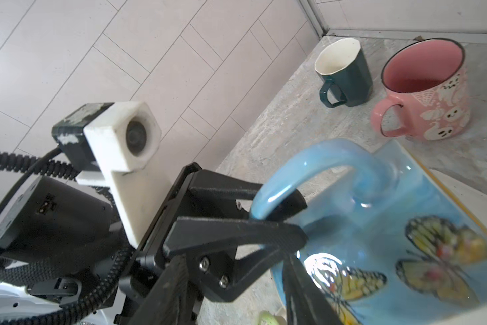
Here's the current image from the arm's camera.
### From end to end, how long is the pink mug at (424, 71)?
Roughly 13.4 centimeters

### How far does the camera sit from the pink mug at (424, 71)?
Roughly 33.6 centimeters

